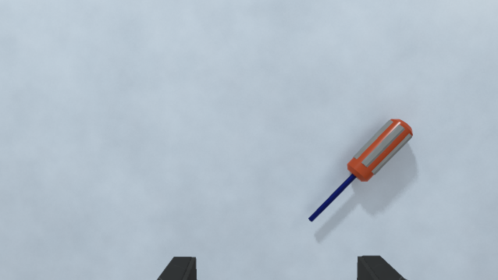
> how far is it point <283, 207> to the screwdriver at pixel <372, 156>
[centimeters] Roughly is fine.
8 centimetres
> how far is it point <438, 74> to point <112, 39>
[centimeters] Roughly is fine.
26 centimetres
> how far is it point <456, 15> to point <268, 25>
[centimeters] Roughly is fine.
14 centimetres
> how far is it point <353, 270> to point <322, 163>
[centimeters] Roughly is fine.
10 centimetres
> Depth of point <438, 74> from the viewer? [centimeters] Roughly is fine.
21 centimetres
